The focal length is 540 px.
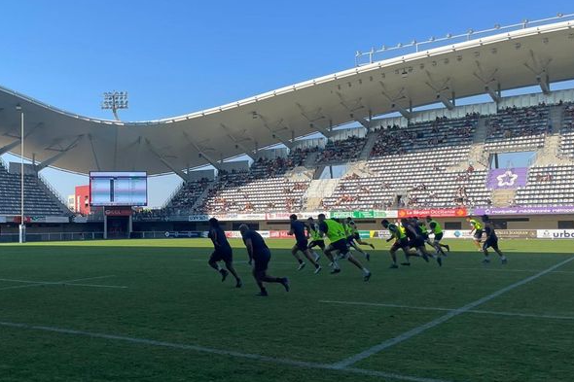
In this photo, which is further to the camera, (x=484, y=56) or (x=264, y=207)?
(x=264, y=207)

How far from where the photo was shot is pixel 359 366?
5.66 meters

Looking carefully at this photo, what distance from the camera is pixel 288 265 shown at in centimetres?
1885

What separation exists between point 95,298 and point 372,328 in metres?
6.16

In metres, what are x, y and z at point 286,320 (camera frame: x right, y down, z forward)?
(-0.01, 2.02, 8.41)

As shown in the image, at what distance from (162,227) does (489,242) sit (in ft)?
167

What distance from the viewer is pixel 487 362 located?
5799 millimetres

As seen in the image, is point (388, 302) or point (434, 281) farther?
point (434, 281)

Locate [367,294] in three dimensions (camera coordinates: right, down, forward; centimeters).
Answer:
(168, 216, 1130)

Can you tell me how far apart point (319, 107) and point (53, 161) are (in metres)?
30.3

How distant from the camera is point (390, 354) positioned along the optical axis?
6.16 meters

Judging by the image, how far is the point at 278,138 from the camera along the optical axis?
204ft

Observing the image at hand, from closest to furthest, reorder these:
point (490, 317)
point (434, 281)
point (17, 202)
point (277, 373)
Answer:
point (277, 373)
point (490, 317)
point (434, 281)
point (17, 202)

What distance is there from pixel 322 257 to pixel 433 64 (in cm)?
2844

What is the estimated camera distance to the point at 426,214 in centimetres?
4532

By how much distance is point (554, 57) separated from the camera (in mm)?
44170

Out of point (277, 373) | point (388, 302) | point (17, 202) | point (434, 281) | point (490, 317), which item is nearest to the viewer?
point (277, 373)

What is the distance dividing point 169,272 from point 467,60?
36.4 meters

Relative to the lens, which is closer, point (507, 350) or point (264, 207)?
point (507, 350)

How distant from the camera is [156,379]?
532cm

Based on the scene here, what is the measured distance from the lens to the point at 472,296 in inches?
421

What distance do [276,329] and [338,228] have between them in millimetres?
7087

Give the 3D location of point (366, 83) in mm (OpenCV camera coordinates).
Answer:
(7256, -9884, 49291)
